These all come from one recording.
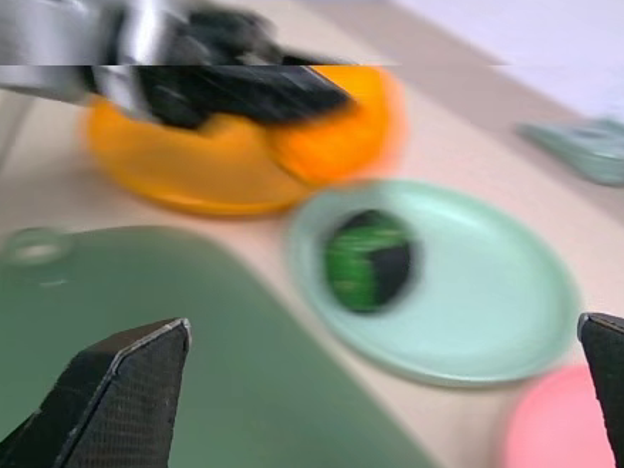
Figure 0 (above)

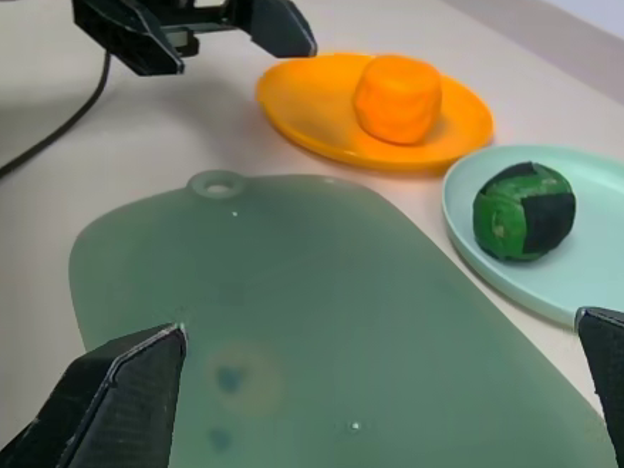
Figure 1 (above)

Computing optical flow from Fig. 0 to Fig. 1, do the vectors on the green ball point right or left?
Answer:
right
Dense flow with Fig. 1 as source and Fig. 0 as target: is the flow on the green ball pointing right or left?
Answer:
left
